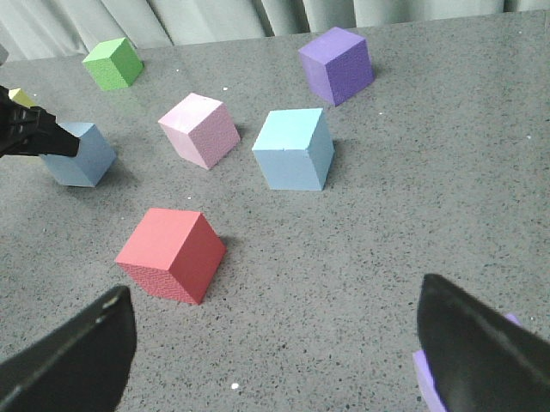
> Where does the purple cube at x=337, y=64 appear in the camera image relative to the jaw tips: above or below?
above
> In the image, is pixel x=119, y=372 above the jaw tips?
no
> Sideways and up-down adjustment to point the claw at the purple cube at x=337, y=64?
right: 0.068 m, then up: 0.041 m
